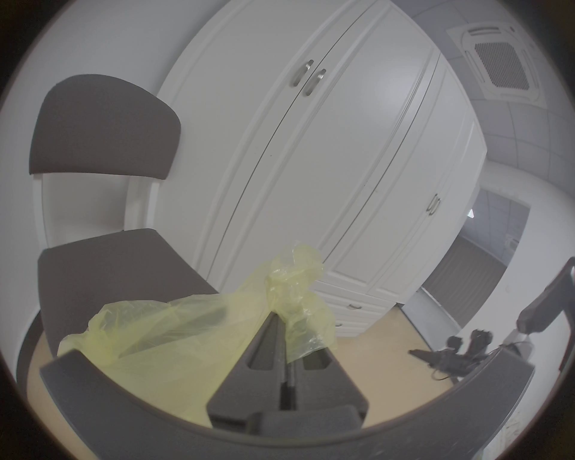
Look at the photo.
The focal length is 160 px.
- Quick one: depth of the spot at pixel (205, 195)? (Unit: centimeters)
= 44.2
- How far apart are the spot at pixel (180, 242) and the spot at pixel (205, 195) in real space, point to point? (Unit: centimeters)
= 21.0
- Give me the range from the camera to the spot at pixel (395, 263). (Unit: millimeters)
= 724
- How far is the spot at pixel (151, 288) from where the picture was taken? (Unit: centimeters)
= 25.2
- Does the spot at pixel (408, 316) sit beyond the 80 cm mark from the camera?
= yes
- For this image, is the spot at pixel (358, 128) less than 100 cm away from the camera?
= yes
